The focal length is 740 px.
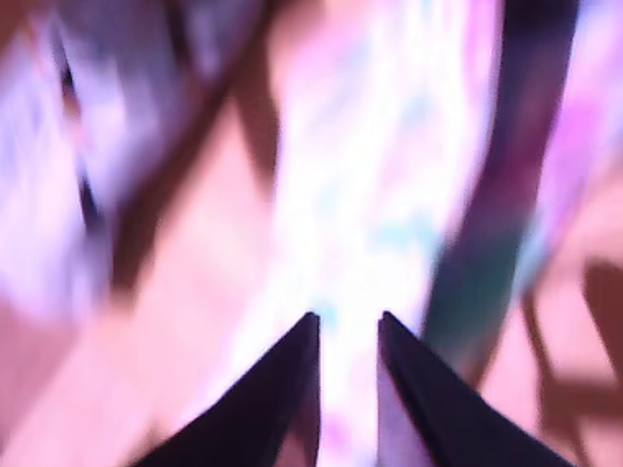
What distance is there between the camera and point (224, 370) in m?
0.27

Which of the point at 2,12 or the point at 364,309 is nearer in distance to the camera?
the point at 364,309

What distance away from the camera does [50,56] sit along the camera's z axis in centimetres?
26.2

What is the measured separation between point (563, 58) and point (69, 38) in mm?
162

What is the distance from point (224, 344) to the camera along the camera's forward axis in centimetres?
26.5

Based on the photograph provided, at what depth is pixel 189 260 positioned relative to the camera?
28.3 cm

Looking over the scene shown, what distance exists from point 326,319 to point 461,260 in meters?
0.05

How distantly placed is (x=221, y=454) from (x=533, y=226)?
165mm

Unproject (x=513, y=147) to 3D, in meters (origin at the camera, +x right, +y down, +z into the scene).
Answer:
(0.061, -0.026, 0.222)

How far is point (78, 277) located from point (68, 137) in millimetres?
54

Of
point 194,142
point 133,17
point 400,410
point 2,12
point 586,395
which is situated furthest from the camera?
point 2,12

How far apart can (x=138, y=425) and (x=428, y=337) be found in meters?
0.12

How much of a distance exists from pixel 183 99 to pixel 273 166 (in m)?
0.04

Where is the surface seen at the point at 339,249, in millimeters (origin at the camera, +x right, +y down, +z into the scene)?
(9, 5, 250)

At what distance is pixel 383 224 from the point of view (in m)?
0.24

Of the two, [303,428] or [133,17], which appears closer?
[303,428]

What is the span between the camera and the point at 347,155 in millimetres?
248

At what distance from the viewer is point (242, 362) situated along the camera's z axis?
0.27m

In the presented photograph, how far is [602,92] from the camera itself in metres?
0.21

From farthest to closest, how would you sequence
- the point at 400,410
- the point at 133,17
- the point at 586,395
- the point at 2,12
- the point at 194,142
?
1. the point at 2,12
2. the point at 194,142
3. the point at 133,17
4. the point at 586,395
5. the point at 400,410

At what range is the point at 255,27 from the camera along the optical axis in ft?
0.91

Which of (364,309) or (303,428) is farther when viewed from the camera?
(364,309)

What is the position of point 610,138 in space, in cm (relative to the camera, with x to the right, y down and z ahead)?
(8.9, -2.8, 21.7)
